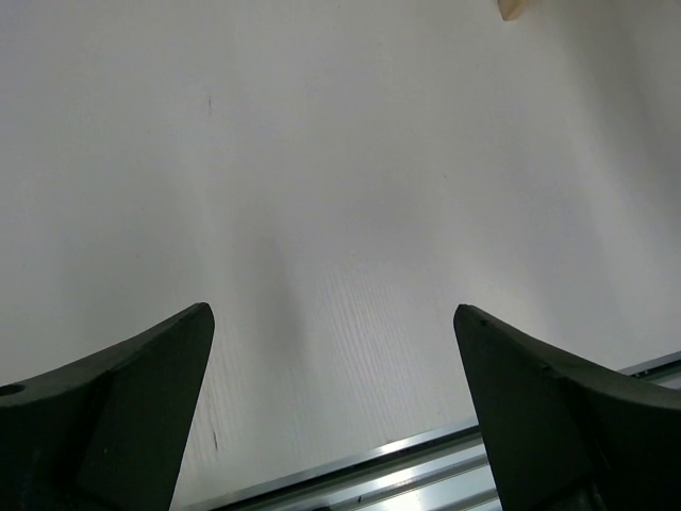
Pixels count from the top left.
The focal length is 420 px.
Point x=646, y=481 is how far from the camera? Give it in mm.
roughly 61 millimeters
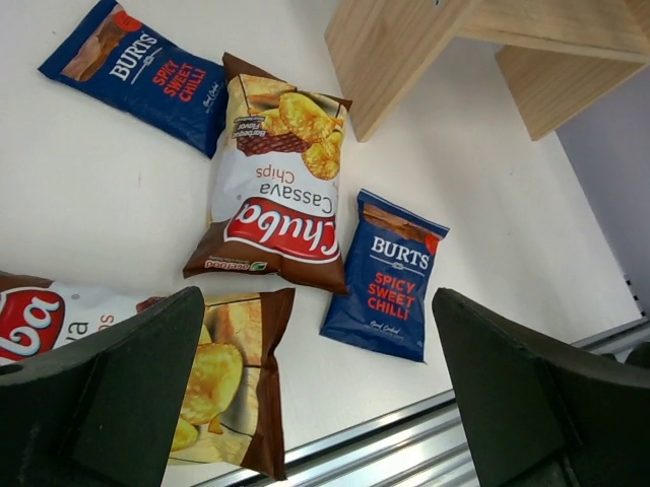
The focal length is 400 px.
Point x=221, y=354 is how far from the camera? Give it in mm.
roughly 334 millimeters
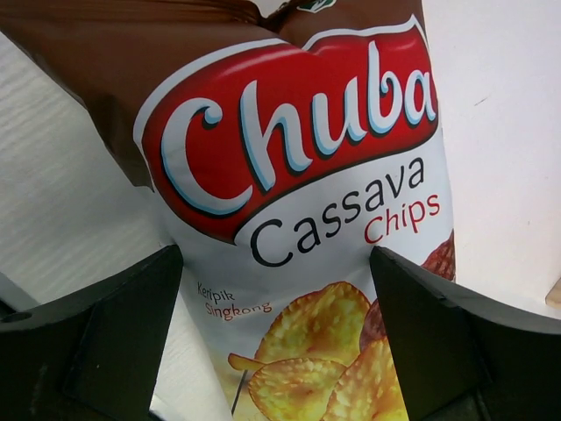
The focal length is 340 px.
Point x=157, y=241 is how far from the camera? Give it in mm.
roughly 172 millimeters
